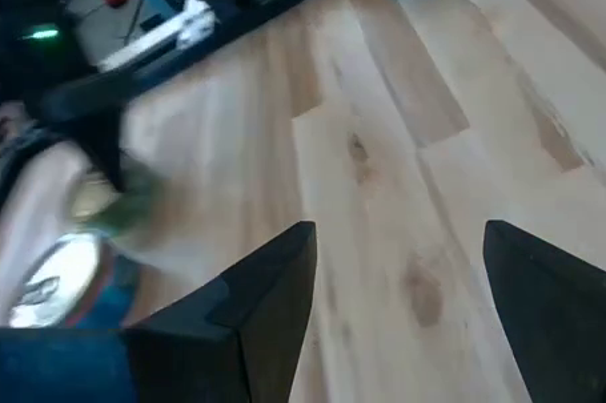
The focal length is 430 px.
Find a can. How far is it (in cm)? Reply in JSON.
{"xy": [75, 294], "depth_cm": 30.0}
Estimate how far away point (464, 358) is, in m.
0.209
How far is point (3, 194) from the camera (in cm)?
54.5
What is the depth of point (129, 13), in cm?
369.7
